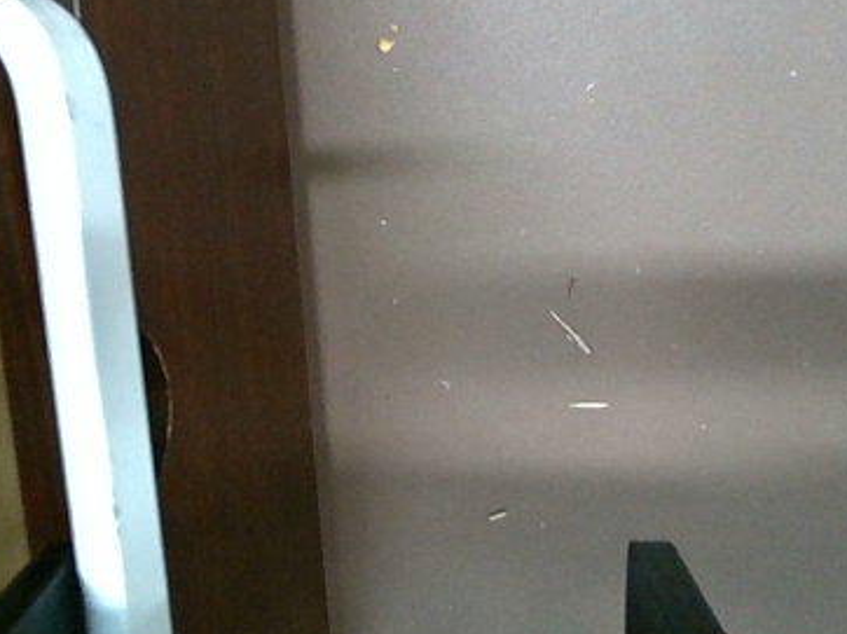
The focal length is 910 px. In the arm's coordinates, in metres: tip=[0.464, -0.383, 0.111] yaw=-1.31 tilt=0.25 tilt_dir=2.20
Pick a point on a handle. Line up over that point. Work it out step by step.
Handle: at (97, 401)
Spot straight below the gripper: (477, 355)
Gap right in the image ~ -0.026 m
Gap up in the image ~ 0.043 m (as if seen from straight overhead; perspective puts the point's pixel below the landing spot)
Image right, in the arm's axes = (cos(yaw), sin(yaw)) = (cos(-1.31), sin(-1.31)) = (0.258, -0.966)
Image up, in the arm's axes = (-sin(yaw), cos(yaw)) = (0.966, 0.258)
Move = gap right * image right + gap up * image up = -0.026 * (0.258, -0.966) + 0.043 * (0.966, 0.258) = (0.035, 0.036) m
Target = tip + move = (0.464, -0.383) + (0.035, 0.036) = (0.499, -0.347) m
Length of the move = sqrt(0.035**2 + 0.036**2) = 0.050 m
Lined up before moving (within 0.02 m)? 0.050 >= 0.02, so no
